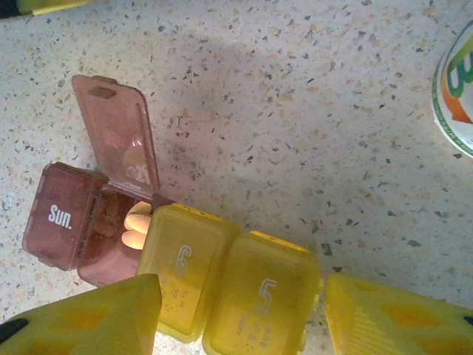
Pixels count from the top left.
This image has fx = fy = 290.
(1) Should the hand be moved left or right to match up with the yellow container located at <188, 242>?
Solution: Left
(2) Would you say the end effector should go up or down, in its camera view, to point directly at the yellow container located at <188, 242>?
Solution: Up
